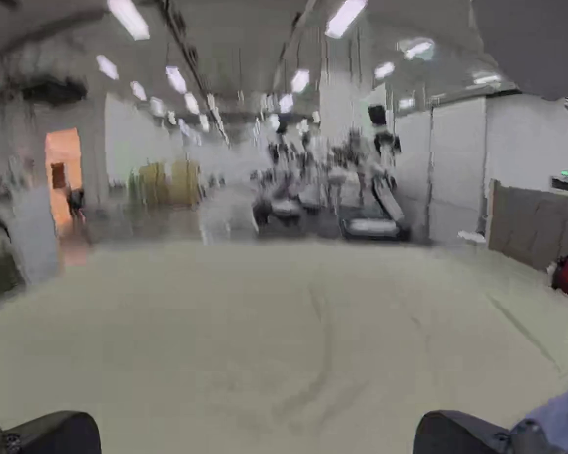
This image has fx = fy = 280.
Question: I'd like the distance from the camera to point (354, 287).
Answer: about 0.702 meters

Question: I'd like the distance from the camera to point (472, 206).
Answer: about 2.636 meters

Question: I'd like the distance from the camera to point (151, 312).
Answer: about 0.528 meters

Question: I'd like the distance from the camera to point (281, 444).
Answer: about 0.232 meters

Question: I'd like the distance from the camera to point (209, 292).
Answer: about 0.643 meters

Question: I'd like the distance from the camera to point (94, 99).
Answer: about 5.534 meters

